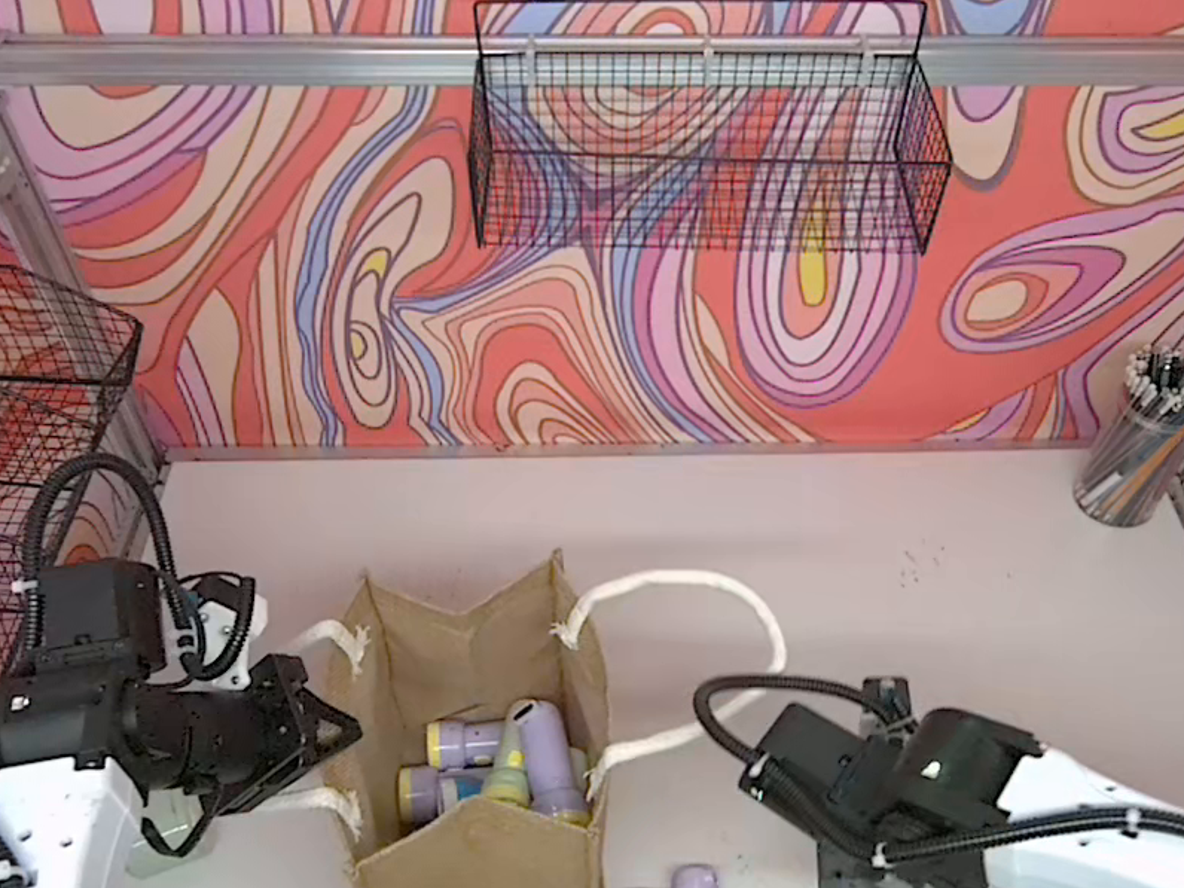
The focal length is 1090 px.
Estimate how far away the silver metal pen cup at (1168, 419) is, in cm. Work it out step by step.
Physical span: about 13.8 cm
Opposite edges: (1157, 488), (1180, 350)
Span in pixels = sqrt((1180 - 1157)^2 + (488 - 350)^2) = 140 px
Depth = focal length * physical span / span in pixels = 1090 * 13.8 / 140 = 107.4 cm
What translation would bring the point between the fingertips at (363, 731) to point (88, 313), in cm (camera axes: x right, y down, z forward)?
-23.9, -31.2, 9.7
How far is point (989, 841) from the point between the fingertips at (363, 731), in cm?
42.7
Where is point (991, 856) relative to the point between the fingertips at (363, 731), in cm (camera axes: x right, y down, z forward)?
35.7, 2.3, -23.3
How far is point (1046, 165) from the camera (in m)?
1.01
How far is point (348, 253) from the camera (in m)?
1.07
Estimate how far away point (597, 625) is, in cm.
79.5
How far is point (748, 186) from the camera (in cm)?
103.0
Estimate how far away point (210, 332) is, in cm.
113.3
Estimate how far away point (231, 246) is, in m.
1.06
